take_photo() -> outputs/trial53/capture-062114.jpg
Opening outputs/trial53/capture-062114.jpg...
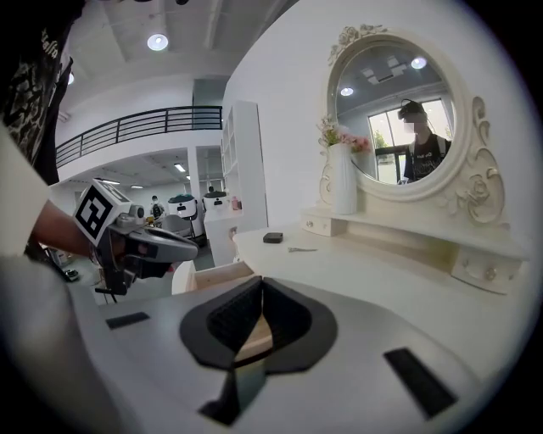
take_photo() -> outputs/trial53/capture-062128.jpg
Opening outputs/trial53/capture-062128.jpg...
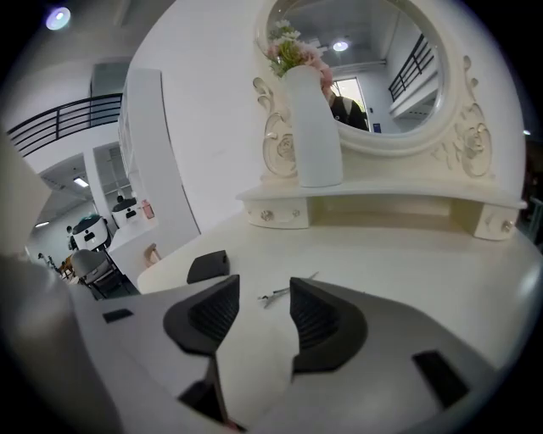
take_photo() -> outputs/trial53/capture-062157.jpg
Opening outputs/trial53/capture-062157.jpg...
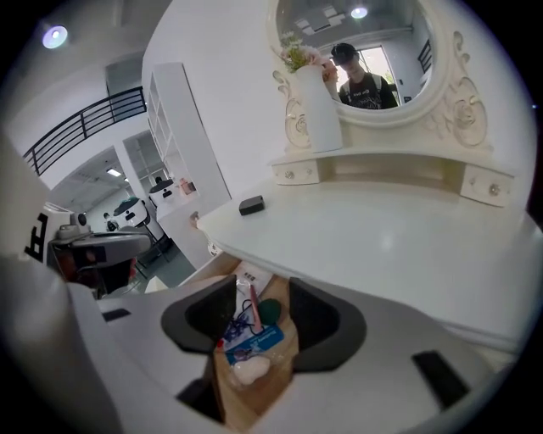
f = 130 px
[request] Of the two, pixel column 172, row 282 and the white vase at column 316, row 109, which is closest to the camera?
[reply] The white vase at column 316, row 109
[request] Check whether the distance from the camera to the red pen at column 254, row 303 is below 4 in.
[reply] No
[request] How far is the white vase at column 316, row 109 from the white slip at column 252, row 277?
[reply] 18.4 in
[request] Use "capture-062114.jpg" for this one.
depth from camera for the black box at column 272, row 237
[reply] 17.8 in
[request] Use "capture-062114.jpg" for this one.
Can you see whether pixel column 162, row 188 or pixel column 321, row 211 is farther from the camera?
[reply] Pixel column 162, row 188
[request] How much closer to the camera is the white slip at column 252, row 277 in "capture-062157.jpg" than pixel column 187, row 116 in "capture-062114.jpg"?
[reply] 89.1 in
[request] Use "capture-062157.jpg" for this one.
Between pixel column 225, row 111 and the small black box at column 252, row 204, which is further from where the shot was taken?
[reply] Pixel column 225, row 111
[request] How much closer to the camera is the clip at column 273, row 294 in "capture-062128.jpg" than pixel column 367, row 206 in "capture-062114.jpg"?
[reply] 9.2 in
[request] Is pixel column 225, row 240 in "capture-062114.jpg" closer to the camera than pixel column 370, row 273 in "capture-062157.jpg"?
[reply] No
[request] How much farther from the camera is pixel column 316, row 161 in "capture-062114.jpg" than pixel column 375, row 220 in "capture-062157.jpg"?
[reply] 16.2 in
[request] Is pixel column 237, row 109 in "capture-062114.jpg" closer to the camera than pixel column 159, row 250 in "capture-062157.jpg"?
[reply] Yes
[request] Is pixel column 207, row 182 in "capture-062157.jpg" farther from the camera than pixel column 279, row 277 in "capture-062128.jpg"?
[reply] Yes
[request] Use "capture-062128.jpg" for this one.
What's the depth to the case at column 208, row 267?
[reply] 7.4 in
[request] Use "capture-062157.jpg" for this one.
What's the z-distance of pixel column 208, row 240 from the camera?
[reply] 40.5 in
